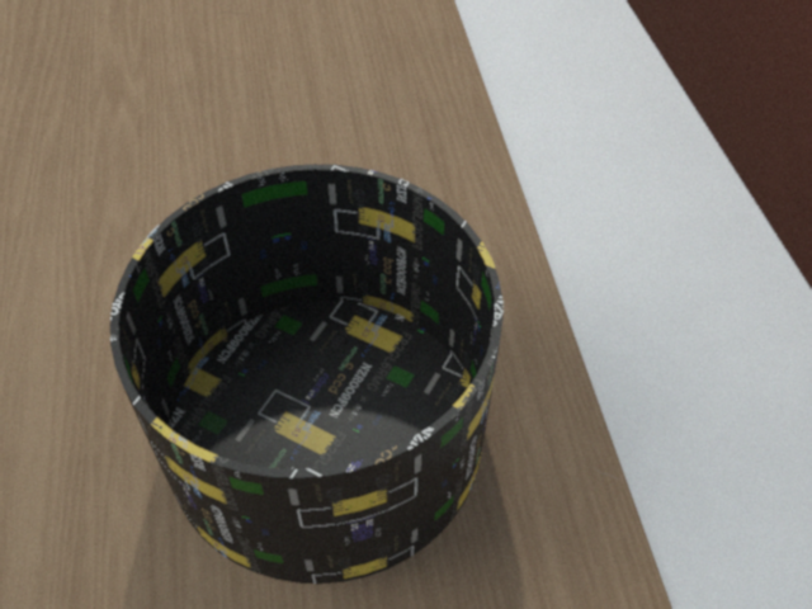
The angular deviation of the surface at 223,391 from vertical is 90°.
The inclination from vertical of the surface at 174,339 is 0°.
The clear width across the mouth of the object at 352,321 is 121mm.
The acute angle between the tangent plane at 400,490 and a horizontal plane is 90°.
